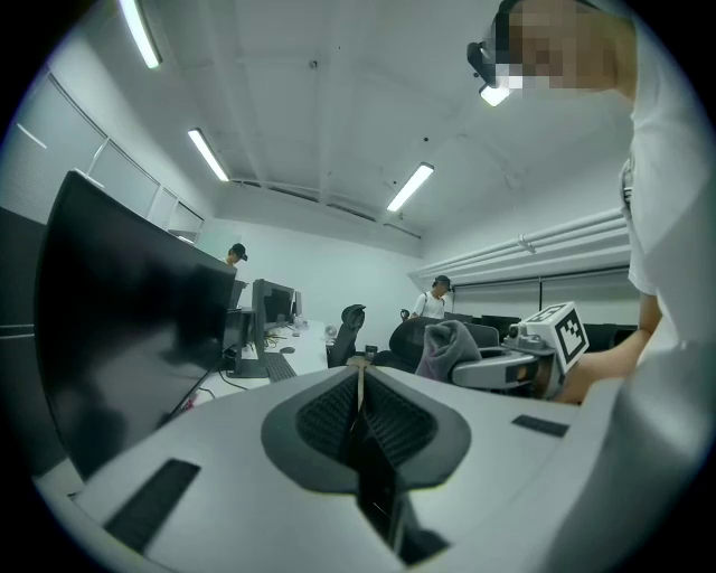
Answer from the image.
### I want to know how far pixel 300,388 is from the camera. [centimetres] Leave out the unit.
7.4

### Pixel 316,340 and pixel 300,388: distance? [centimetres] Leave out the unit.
157.2

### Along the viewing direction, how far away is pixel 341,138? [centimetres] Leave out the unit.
204.8

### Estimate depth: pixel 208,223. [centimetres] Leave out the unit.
291.4

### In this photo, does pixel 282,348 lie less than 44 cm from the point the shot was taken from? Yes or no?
no

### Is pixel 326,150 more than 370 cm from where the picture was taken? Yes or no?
no

